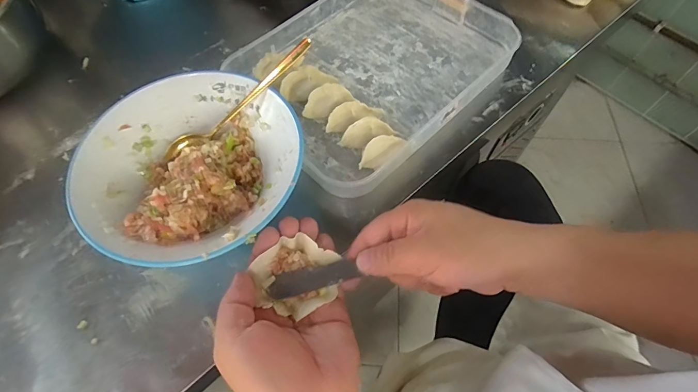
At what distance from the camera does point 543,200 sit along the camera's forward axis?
571mm

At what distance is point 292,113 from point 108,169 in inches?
6.95

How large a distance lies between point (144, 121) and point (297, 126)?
161 mm

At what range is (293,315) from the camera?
0.929ft

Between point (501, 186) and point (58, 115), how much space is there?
26.01 inches

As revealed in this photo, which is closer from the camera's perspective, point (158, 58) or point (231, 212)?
point (231, 212)

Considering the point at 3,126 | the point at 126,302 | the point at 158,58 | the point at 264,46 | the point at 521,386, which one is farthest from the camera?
the point at 158,58

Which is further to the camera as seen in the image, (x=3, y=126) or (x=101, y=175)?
(x=3, y=126)

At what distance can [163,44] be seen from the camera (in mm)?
635

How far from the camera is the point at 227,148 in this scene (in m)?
0.35

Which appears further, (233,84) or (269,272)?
(233,84)

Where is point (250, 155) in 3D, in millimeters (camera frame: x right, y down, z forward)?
(-98, -40, 364)

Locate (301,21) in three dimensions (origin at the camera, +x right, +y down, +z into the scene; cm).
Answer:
(-6.1, -22.2, 46.8)

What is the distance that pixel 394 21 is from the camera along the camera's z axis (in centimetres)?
50.3

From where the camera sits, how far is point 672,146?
178.1 cm

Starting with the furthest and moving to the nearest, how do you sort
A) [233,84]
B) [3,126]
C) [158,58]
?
[158,58] → [3,126] → [233,84]

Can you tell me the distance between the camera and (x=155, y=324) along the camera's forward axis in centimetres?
32.1

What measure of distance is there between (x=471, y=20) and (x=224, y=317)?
452mm

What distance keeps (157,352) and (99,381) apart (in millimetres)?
47

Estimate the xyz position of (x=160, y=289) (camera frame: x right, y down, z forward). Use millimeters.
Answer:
(-172, 85, 335)

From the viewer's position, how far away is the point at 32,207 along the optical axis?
1.229 feet

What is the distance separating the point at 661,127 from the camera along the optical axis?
174.6cm

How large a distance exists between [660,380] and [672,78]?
71.41 inches
